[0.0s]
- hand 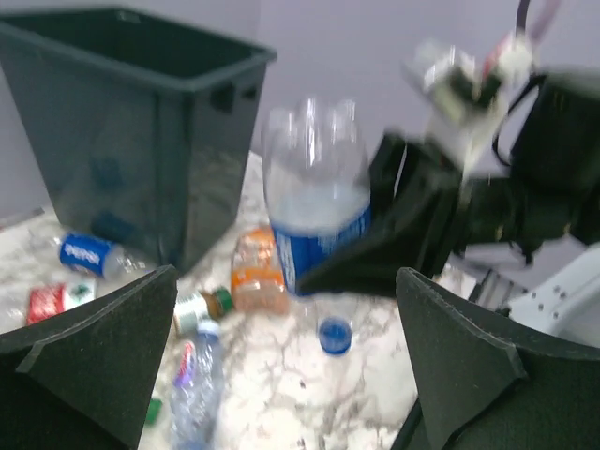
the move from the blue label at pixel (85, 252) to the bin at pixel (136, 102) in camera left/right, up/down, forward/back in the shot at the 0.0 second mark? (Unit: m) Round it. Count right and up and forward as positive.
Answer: +0.14, +0.18, -0.14
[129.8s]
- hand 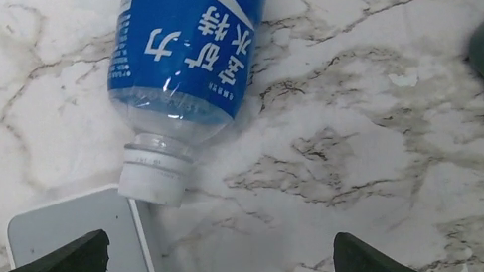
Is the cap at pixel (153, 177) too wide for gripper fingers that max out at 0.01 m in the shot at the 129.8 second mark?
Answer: yes
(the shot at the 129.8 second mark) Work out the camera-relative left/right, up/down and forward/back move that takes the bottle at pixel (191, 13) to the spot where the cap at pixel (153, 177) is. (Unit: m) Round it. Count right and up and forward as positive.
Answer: -0.02, -0.06, +0.01
